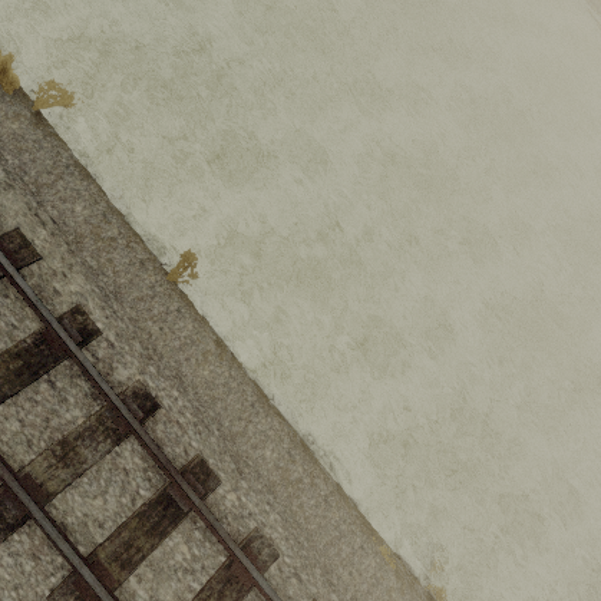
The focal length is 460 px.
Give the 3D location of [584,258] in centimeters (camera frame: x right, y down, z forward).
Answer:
(932, -135, 1616)

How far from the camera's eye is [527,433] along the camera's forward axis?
12.1m

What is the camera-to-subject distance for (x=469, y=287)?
12995mm

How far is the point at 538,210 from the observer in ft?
52.1

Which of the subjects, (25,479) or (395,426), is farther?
(395,426)

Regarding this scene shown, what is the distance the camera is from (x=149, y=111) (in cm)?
980

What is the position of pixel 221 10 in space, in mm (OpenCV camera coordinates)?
(-2089, -7482, 11923)

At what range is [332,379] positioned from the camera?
387 inches

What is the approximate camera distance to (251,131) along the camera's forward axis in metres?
11.1

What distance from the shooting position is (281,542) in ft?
22.6

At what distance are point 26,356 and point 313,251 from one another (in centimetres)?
658

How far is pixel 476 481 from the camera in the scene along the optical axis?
35.3 feet

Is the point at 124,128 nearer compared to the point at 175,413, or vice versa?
the point at 175,413

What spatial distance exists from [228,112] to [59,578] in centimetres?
974

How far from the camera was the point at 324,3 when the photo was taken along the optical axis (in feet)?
46.5

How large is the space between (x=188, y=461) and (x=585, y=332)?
43.2ft

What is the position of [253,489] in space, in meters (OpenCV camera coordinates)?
(-0.75, 2.93, 6.97)

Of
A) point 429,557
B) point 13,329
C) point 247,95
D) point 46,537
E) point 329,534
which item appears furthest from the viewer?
point 247,95

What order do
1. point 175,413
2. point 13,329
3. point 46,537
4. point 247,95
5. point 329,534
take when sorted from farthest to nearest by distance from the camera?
point 247,95
point 329,534
point 175,413
point 13,329
point 46,537

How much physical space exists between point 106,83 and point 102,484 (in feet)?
26.4

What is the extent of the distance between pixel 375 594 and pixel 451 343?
6.28 m

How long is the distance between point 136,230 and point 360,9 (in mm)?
11315

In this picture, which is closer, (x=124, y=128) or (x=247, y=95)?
(x=124, y=128)
